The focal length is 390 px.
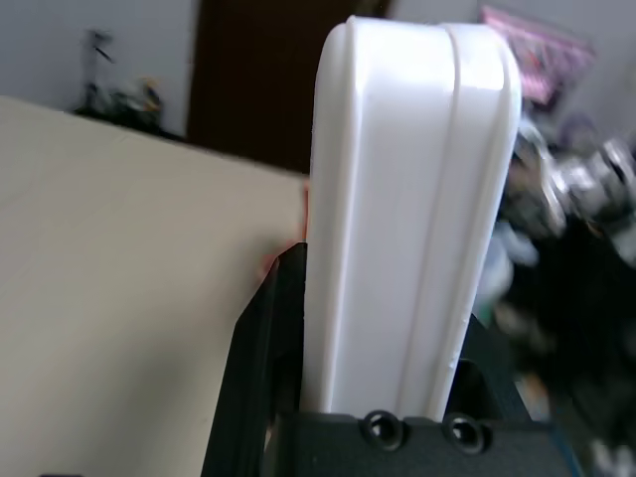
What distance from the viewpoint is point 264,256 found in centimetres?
53.1

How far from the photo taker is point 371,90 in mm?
55

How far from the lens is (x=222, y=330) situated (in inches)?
16.66

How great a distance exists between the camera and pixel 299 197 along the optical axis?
672 millimetres

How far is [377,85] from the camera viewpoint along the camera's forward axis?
0.055 metres

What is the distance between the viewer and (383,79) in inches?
2.17
